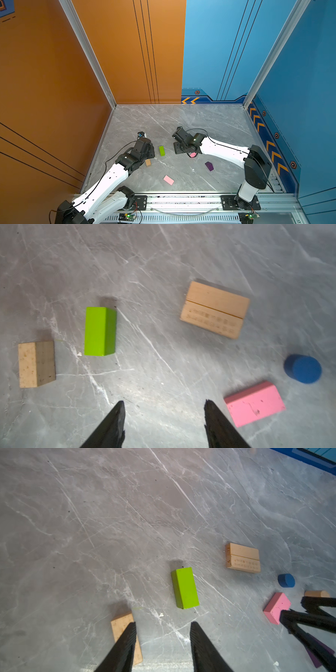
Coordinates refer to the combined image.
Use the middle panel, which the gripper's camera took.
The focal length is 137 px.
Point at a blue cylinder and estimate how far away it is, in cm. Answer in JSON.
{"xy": [303, 368], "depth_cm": 15.6}
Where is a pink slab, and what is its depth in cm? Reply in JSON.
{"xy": [255, 403], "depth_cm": 16.3}
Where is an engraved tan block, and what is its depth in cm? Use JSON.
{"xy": [214, 309], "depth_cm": 17.3}
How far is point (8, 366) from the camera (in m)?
0.235
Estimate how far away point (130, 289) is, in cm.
20.6
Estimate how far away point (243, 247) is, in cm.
18.4
